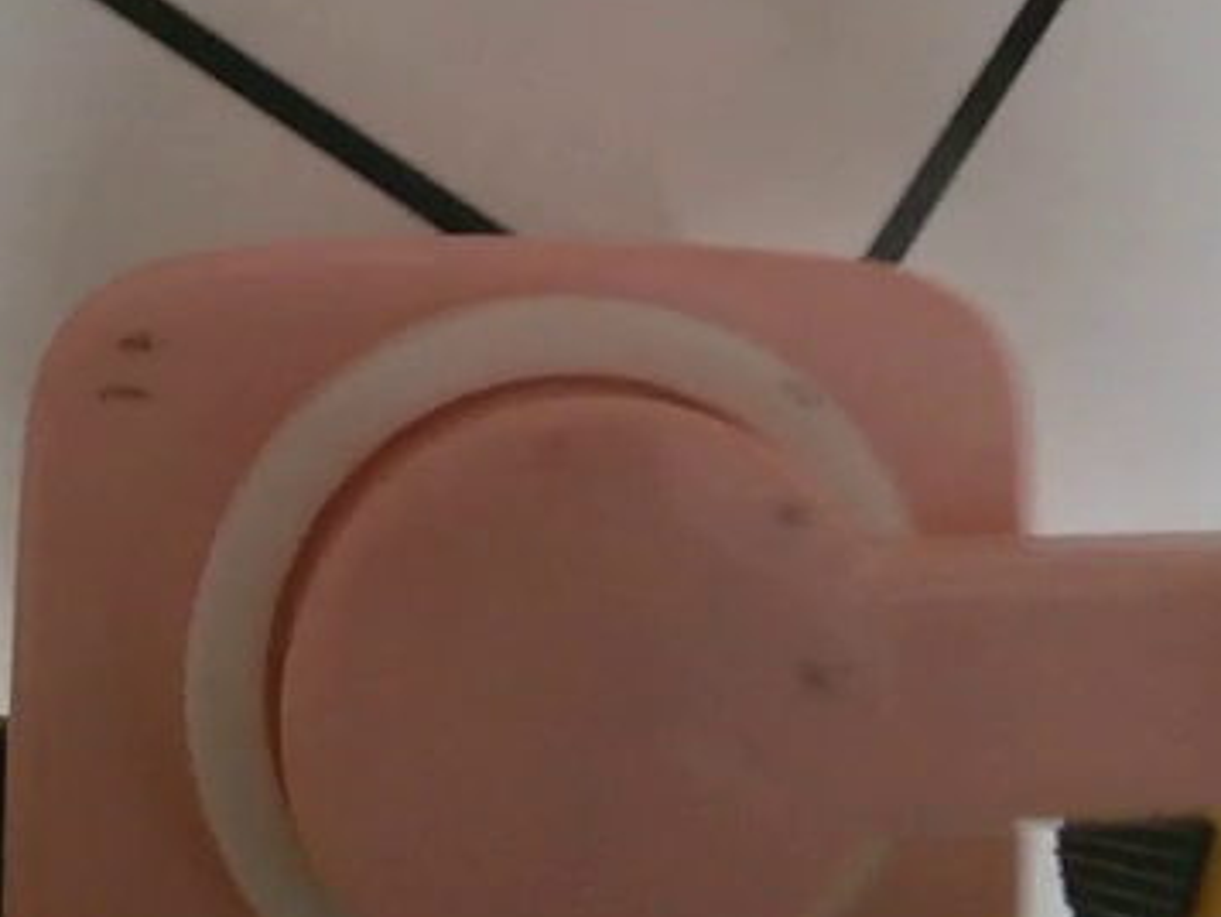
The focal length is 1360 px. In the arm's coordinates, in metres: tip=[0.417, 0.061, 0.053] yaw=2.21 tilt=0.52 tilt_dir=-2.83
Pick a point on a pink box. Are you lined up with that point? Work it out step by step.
Pink box: at (518, 627)
Spot straight below the gripper: (557, 784)
Offset right in the picture ≈ -0.008 m
Offset up in the picture ≈ 0.019 m
Picture right, in the arm's axes = (cos(yaw), sin(yaw)) = (cos(2.21), sin(2.21)) = (-0.597, 0.803)
Picture up, in the arm's axes = (-sin(yaw), cos(yaw)) = (-0.803, -0.597)
Move = offset right × picture right + offset up × picture up = -0.008 × (-0.597, 0.803) + 0.019 × (-0.803, -0.597) = (-0.010, -0.018) m
Goal = tip + move = (0.417, 0.061) + (-0.010, -0.018) = (0.407, 0.043) m
Length of the move = √((-0.010)² + (-0.018)²) = 0.021 m
Lined up (within 0.02 m)? 0.021 ≥ 0.02, so no
